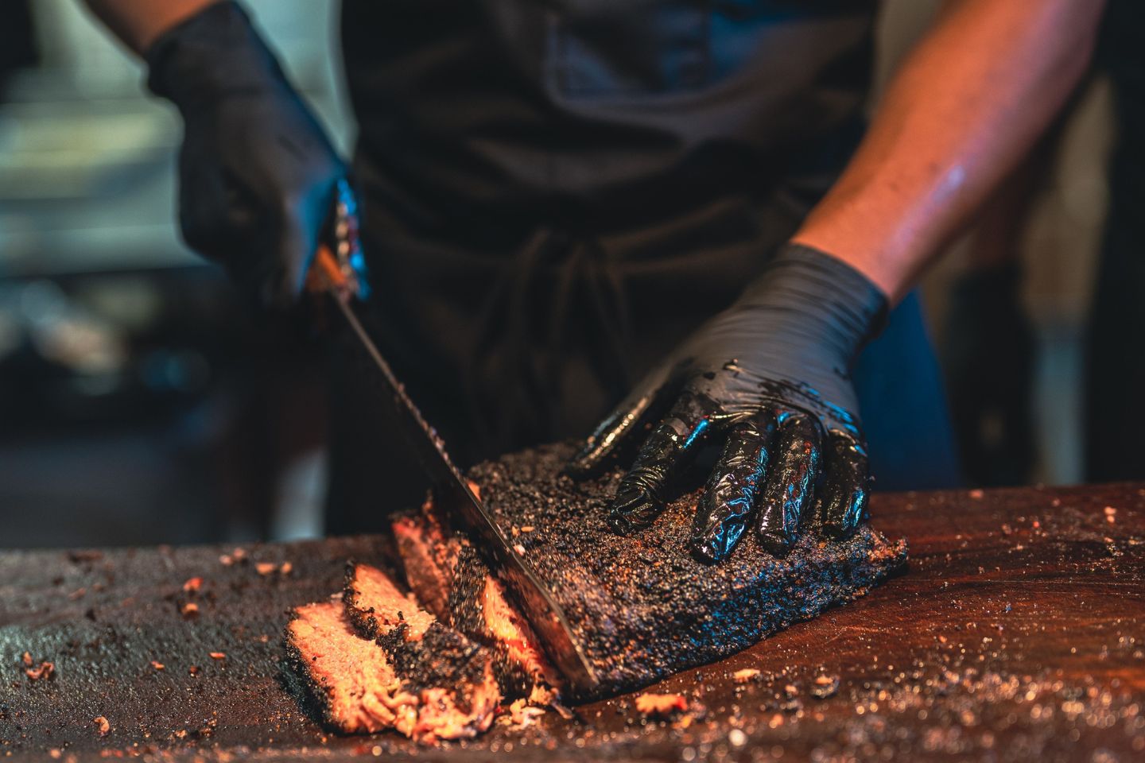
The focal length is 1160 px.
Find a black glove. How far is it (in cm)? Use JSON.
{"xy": [756, 411], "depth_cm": 65.3}
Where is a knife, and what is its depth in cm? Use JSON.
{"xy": [435, 455], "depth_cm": 65.4}
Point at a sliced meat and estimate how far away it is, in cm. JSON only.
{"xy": [634, 577], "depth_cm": 59.0}
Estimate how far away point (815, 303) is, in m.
0.71
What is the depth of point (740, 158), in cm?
79.0
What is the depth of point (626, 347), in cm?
78.4
